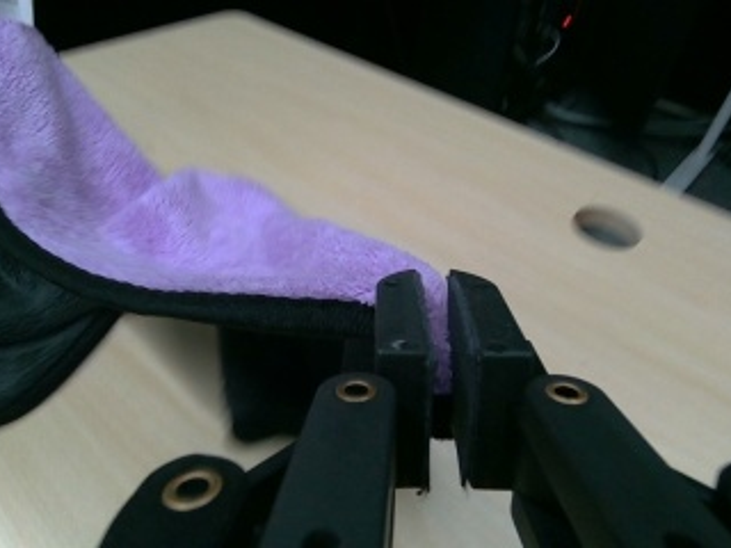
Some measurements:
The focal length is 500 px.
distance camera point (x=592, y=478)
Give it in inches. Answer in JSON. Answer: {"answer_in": 2.1}
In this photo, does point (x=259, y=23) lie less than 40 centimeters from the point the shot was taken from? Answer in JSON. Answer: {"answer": false}
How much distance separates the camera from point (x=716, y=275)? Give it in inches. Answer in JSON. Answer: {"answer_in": 13.0}
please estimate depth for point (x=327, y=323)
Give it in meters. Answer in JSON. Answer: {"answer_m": 0.113}
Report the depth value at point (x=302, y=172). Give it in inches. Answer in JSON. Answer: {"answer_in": 15.8}
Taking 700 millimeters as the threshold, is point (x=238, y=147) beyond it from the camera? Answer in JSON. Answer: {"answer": false}
